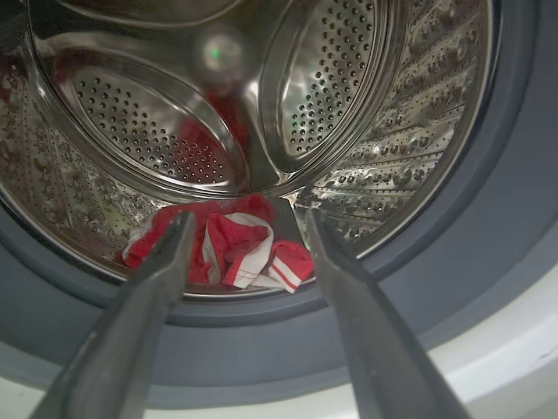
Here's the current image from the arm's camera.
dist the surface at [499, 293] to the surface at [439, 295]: 1.4 inches
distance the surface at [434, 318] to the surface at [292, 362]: 4.3 inches
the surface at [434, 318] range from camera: 8.2 inches
